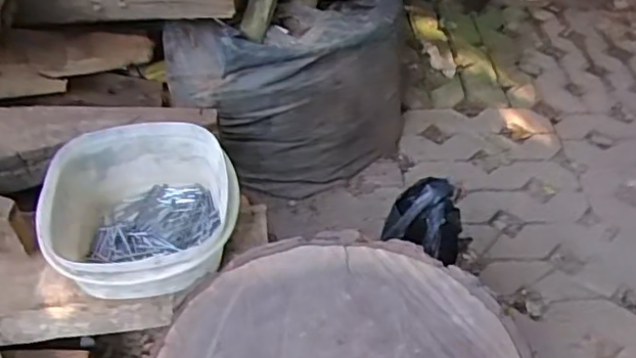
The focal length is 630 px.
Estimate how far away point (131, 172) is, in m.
0.54
